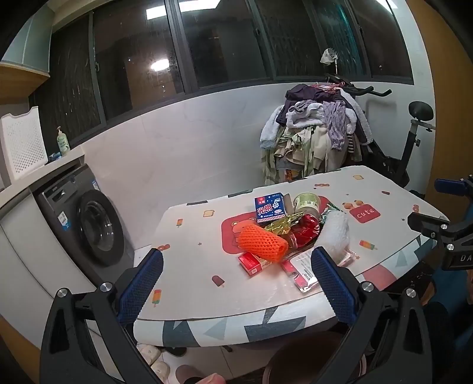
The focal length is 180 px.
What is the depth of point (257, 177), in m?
1.498
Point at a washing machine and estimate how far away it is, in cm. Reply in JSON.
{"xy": [81, 216], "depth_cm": 69.7}
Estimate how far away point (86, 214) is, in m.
0.852
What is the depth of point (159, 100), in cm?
114.4
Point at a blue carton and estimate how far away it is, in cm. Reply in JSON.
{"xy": [270, 207], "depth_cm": 52.5}
